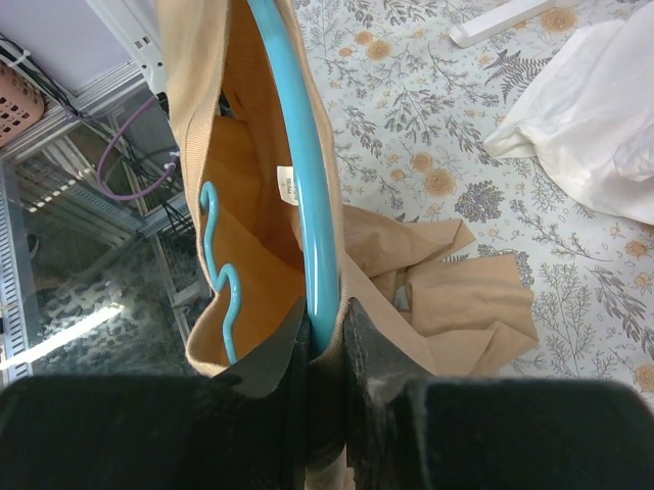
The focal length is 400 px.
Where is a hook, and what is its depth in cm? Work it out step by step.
Location: (209, 203)
Opposite edges: (210, 275), (235, 269)
Apparent span = √((235 - 210)² + (275 - 269)²) = 26 px
True span ≈ 1.3 cm
Distance = focal length · true span / apparent span = 400 · 1.3 / 26 = 20.0 cm
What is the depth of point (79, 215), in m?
0.69
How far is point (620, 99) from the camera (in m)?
0.50
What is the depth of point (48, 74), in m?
0.73
